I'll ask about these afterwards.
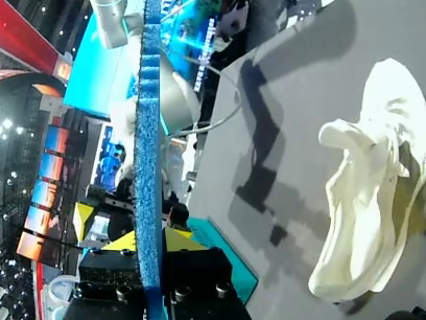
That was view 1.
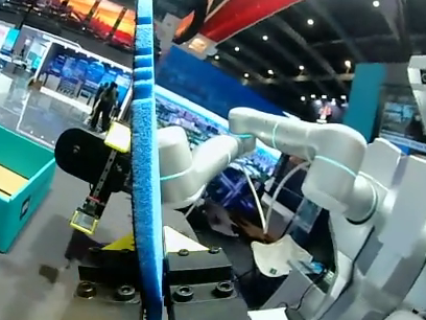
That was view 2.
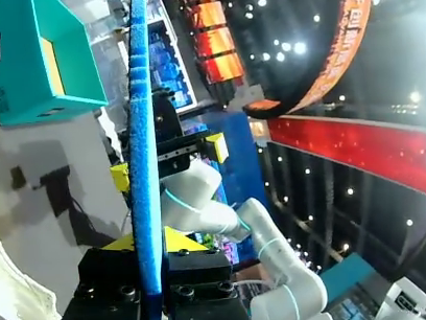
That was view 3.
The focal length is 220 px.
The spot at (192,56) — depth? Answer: 637.8 cm
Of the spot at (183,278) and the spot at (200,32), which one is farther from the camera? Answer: the spot at (200,32)
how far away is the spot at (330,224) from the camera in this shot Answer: 589.2 cm
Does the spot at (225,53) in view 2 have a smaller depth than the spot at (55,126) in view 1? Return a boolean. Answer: false
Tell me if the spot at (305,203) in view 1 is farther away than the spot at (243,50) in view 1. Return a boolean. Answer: false
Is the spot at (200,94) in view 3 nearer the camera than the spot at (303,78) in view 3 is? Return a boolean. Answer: false
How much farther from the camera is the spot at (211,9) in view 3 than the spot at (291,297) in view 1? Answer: 568.0 cm
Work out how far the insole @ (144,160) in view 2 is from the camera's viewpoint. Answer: 6.9 cm
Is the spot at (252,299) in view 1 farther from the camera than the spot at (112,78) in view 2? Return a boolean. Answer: false
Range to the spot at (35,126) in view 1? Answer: 524.7 cm
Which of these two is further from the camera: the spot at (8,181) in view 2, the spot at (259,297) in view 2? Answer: the spot at (259,297) in view 2
